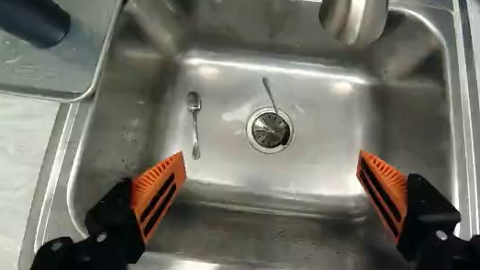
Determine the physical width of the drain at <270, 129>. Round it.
About 11 centimetres
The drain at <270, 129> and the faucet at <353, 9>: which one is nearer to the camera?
The faucet
